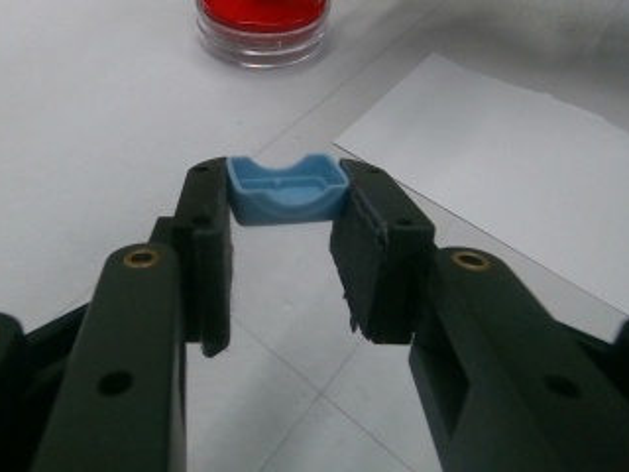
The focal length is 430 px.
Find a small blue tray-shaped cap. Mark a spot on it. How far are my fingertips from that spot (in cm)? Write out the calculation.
Where the fingertips would meet: at (272, 217), depth ≈ 10.8 cm
Small blue tray-shaped cap: at (287, 185), depth ≈ 10.6 cm
Ahead = object depth - fingertip depth = 10.6 - 10.8 = -0.2 cm
Right of the fingertips ≈ 0.4 cm
Down from the fingertips ≈ -0.8 cm
Total distance = √(ahead² + right² + down²) = √((-0.2)² + 0.4² + (-0.8)²) = 0.9 cm
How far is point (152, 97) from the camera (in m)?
0.24
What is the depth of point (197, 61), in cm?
25.5
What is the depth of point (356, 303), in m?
0.10
